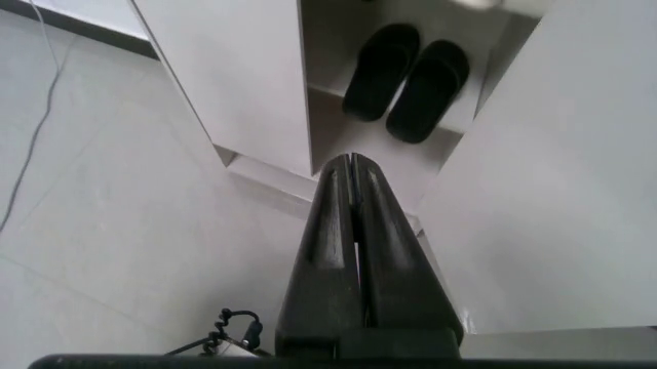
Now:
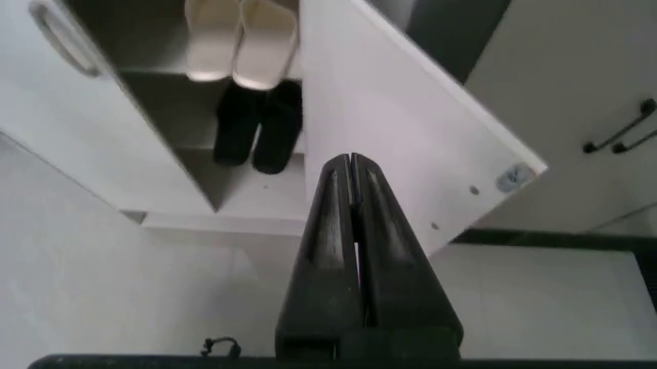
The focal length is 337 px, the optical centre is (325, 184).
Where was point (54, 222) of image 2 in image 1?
[152, 144]
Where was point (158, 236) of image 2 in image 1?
[244, 185]
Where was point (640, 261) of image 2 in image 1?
out of view
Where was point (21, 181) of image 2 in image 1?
[134, 98]
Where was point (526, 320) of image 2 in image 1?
out of view
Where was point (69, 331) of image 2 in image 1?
[137, 254]
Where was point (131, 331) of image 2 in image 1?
[193, 275]
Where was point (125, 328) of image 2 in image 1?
[188, 269]
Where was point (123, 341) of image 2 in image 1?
[183, 282]
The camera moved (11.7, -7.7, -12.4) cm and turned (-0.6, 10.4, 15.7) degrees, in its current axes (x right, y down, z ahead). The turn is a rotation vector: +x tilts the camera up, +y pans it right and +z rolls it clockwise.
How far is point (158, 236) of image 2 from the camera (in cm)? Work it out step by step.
Same point in image 1: (244, 185)
Lens distortion: small
Without the rotation = (244, 185) rotated by (0.6, -10.4, -15.7) degrees = (179, 213)
Disparity in y = 213 - 236 = -23 px
Pixels from centre = 213 - 184 = 29 px
Depth = (focal length * move down - pixels from centre * move ahead) / disparity = (337 * (-7.7) - 29 * (-12.4)) / (-23) = (-2594.9 - (-359.6)) / (-23) = -2235.3 / (-23) = 97.2 cm
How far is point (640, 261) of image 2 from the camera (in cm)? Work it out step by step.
Same point in image 1: out of view, so can't triangulate
Depth by eye: about 102.3 cm
